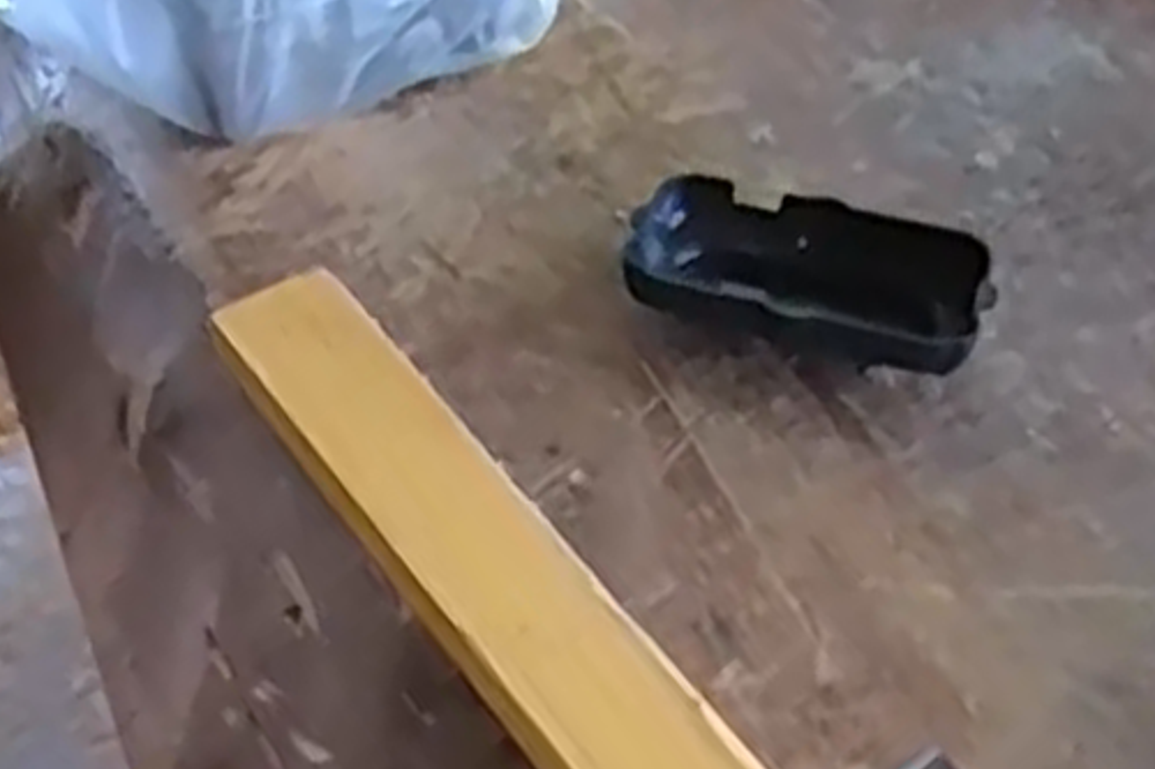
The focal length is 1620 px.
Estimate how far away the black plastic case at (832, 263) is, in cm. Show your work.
Opposite edges: (626, 232), (981, 320)
Physical size ~ 11.7 cm
Apparent size = sqrt((981 - 626)**2 + (320 - 232)**2) = 366 px
Depth = focal length * physical size / apparent size = 1620 * 11.7 / 366 = 51.8 cm
